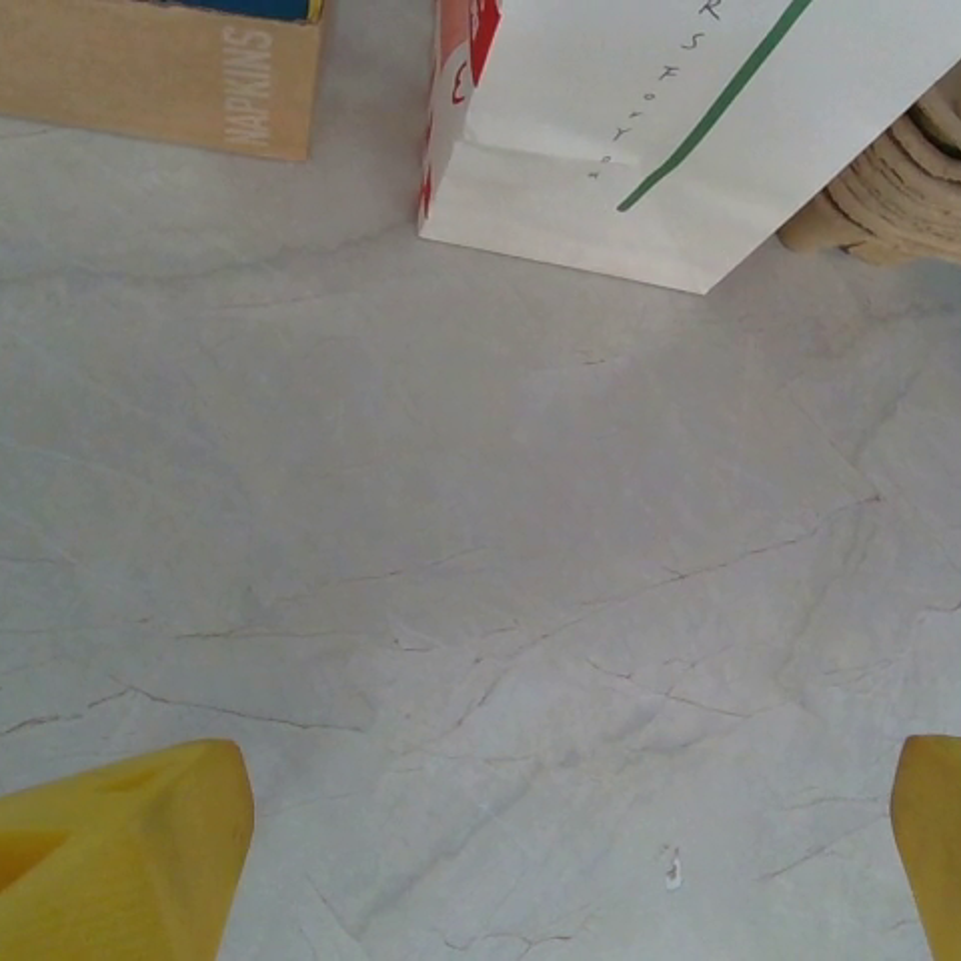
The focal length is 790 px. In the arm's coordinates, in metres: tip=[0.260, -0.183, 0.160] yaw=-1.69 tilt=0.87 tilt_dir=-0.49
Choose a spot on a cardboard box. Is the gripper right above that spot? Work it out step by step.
Cardboard box: pixel (181, 75)
Spot straight below the gripper: (366, 769)
Error right in the image ≈ -0.070 m
Error up in the image ≈ 0.182 m
Image right, in the arm's axes = (cos(yaw), sin(yaw)) = (cos(-1.69), sin(-1.69)) = (-0.119, -0.993)
Image up, in the arm's axes = (-sin(yaw), cos(yaw)) = (0.993, -0.119)
Move = error right × image right + error up × image up = -0.070 × (-0.119, -0.993) + 0.182 × (0.993, -0.119) = (0.189, 0.048) m
Goal = tip + move = (0.260, -0.183) + (0.189, 0.048) = (0.449, -0.135) m
Distance to move = √(0.189² + 0.048²) = 0.195 m
Lined up (within 0.02 m)? 0.195 ≥ 0.02, so no
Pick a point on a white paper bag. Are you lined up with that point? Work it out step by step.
White paper bag: pixel (625, 139)
Spot straight below the gripper: (366, 769)
Error right in the image ≈ 0.047 m
Error up in the image ≈ 0.168 m
Image right, in the arm's axes = (cos(yaw), sin(yaw)) = (cos(-1.69), sin(-1.69)) = (-0.119, -0.993)
Image up, in the arm's axes = (-sin(yaw), cos(yaw)) = (0.993, -0.119)
Move = error right × image right + error up × image up = 0.047 × (-0.119, -0.993) + 0.168 × (0.993, -0.119) = (0.161, -0.067) m
Goal = tip + move = (0.260, -0.183) + (0.161, -0.067) = (0.421, -0.250) m
Distance to move = √(0.161² + (-0.067)²) = 0.174 m
Lined up (within 0.02 m)? 0.174 ≥ 0.02, so no
